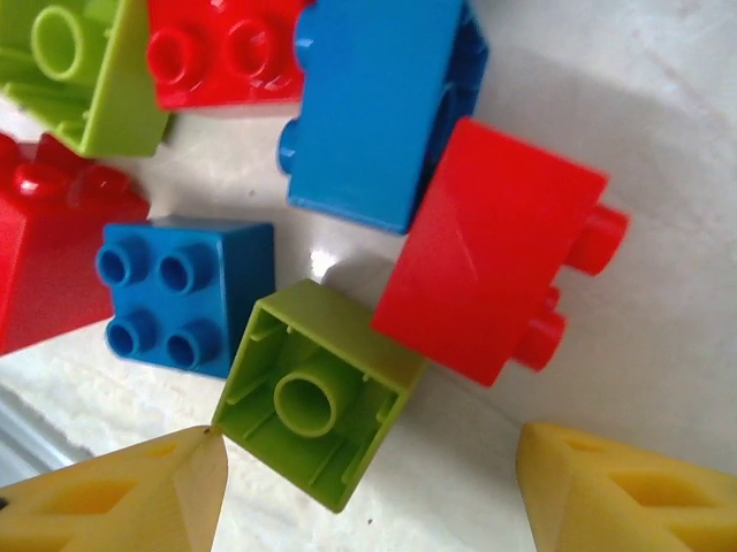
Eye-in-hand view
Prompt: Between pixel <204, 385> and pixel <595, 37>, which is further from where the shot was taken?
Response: pixel <204, 385>

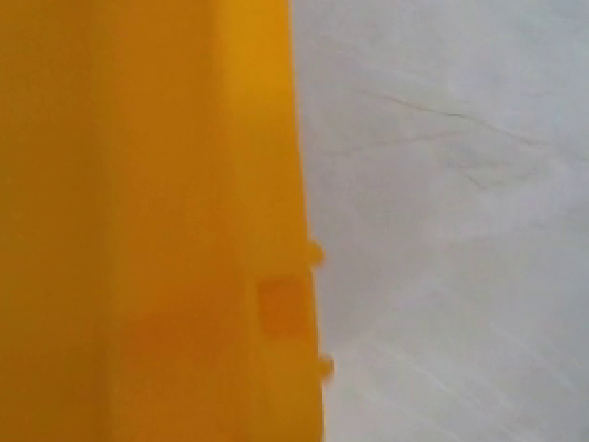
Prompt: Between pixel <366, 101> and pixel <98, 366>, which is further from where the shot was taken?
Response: pixel <366, 101>

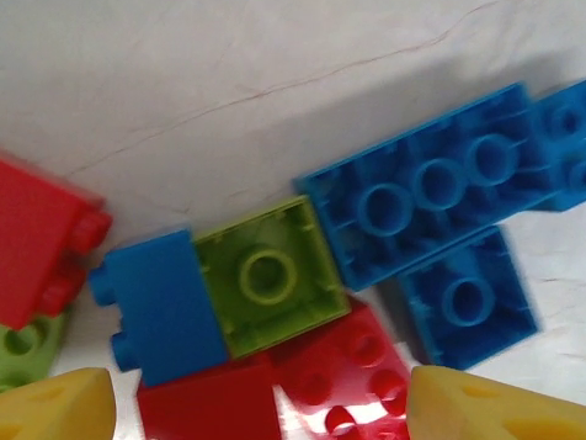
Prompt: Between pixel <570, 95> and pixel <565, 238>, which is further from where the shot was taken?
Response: pixel <565, 238>

